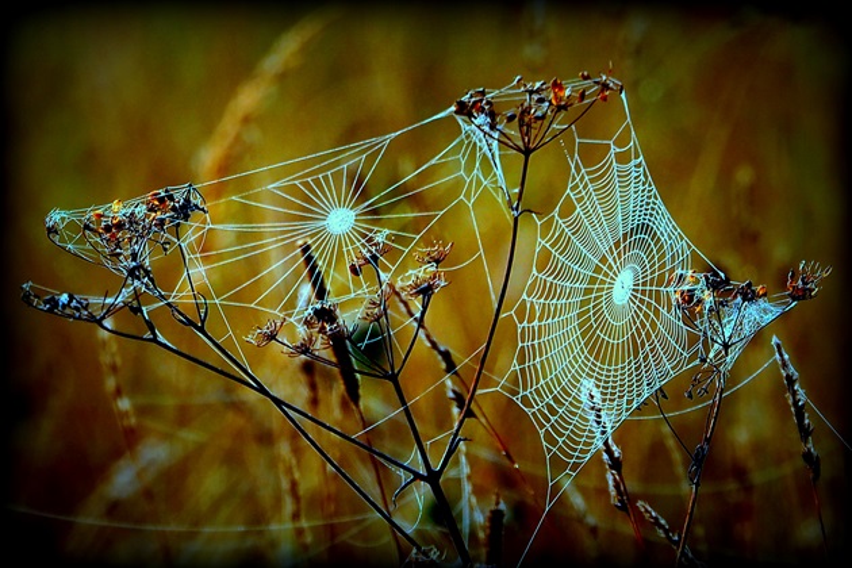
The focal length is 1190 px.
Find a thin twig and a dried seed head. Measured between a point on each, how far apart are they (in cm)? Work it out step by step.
Thin twig: at (802, 428), depth ~ 58.0 cm
Dried seed head: at (422, 283), depth ~ 55.2 cm
Difference across the image ~ 19.9 cm
Depth difference = 58.0 - 55.2 = 2.8 cm
Distance = sqrt(difference across the image**2 + depth difference**2) = sqrt(19.9**2 + 2.8**2) = 20.1 cm
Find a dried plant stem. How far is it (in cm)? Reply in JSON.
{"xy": [264, 392], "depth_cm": 52.5}
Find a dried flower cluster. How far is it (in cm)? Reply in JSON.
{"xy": [533, 110], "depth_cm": 55.8}
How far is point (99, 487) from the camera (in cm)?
83.7
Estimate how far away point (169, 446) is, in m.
0.837
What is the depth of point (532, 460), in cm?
82.9
